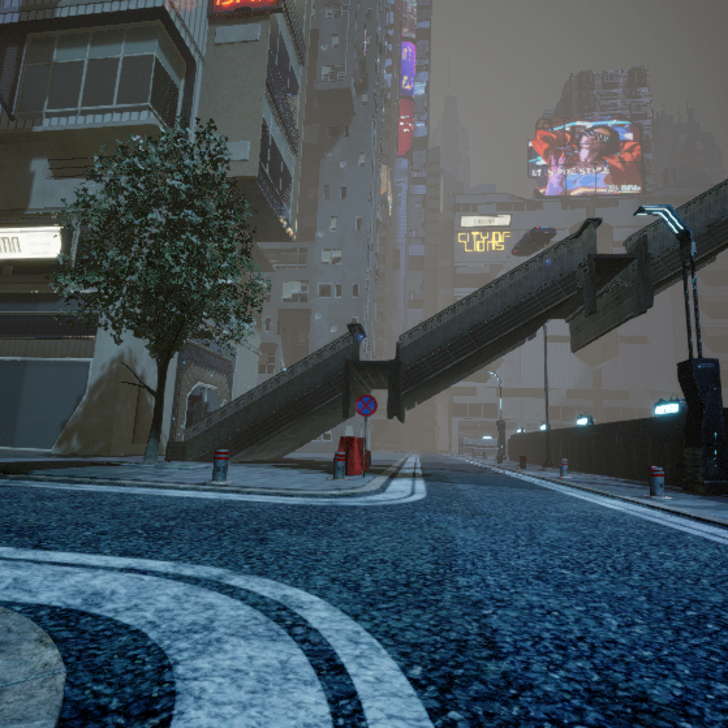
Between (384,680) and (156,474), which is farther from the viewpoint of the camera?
(156,474)

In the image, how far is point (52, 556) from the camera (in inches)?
102

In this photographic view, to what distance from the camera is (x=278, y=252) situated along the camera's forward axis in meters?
37.7

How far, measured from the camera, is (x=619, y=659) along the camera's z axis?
5.26 feet

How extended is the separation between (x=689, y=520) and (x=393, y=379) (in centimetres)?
707

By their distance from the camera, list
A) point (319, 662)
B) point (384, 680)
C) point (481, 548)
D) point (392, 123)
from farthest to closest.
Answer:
point (392, 123), point (481, 548), point (319, 662), point (384, 680)

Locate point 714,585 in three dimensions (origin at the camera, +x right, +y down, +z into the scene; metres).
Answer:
(2.24, 1.42, 2.62)

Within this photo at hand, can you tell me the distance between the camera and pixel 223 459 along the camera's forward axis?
690 cm

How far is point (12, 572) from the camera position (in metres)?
2.27

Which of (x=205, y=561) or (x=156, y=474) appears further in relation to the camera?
(x=156, y=474)

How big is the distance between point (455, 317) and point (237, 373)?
1471 centimetres

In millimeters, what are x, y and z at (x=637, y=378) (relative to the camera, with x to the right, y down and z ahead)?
(47514, 2666, 72868)

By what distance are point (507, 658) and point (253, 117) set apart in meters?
21.8

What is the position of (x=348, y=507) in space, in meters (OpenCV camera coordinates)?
(-0.20, 1.81, 5.17)

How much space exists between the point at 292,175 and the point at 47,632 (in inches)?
1028

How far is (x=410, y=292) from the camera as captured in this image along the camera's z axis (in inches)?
2978

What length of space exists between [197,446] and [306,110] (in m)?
36.4

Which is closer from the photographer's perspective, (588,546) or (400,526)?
(588,546)

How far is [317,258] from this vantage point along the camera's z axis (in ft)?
119

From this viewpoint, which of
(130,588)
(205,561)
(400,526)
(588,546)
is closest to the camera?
(130,588)

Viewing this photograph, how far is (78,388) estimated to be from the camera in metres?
14.3

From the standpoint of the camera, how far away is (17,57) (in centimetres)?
1799

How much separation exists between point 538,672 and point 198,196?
11.5 meters
